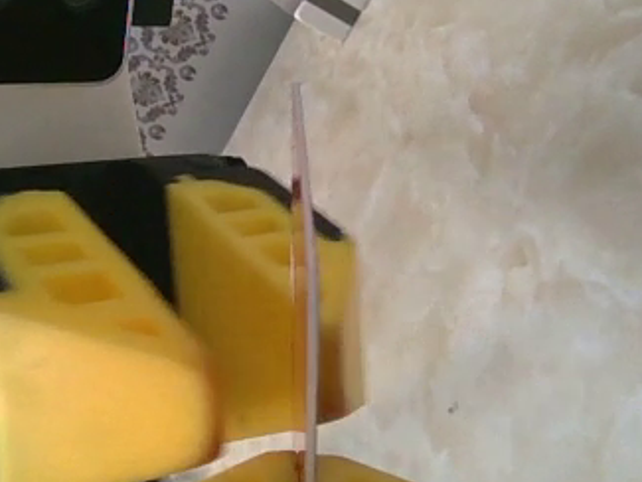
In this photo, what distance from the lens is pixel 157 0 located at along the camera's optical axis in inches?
6.92

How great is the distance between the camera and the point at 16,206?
14.0 cm

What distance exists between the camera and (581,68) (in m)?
0.325

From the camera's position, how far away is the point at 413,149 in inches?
16.11

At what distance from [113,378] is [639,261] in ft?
0.705

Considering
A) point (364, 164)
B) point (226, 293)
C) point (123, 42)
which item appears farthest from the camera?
point (364, 164)

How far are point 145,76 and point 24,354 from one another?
23.23 inches

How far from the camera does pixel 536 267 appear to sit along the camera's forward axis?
0.309 meters

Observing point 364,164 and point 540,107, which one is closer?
point 540,107

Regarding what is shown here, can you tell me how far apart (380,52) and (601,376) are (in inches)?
10.75

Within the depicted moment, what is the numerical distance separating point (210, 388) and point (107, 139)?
0.295 feet

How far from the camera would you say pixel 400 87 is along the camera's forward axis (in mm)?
443

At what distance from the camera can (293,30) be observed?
61.2 centimetres

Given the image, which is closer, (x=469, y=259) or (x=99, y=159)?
(x=99, y=159)

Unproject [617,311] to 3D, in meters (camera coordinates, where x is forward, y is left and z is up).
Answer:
(0.270, -0.101, -0.024)

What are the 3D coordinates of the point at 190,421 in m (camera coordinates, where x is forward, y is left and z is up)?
(0.107, 0.018, -0.025)

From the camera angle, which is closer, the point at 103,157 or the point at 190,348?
the point at 190,348

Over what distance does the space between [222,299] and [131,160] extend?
0.045 metres

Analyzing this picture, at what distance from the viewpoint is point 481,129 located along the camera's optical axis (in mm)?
368

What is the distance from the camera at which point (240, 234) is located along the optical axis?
147mm

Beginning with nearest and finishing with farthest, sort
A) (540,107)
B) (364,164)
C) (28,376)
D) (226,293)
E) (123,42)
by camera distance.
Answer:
(28,376) → (226,293) → (123,42) → (540,107) → (364,164)

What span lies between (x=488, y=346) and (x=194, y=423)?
22.5 cm

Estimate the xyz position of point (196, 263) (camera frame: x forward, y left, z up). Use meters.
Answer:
(0.155, 0.025, -0.004)
